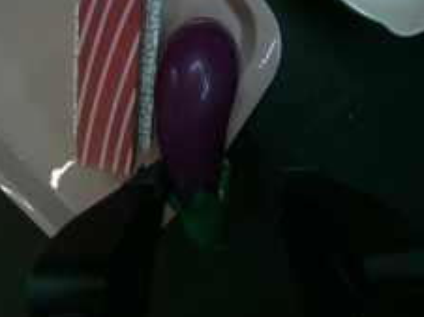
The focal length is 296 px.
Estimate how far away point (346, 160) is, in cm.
16.9
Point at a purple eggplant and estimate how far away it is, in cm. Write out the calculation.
Position in the image: (199, 87)
Opposite edges: (154, 108), (227, 117)
Apparent size = √((227 − 154)² + (117 − 108)²) = 74 px
Physical size ≈ 3.2 cm
Depth = focal length × physical size / apparent size = 296 × 3.2 / 74 = 12.8 cm
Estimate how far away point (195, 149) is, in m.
0.13
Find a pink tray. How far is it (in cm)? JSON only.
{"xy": [36, 120], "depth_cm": 16.9}
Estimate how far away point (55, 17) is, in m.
0.16
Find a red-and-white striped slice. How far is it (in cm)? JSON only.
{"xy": [115, 42], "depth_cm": 12.1}
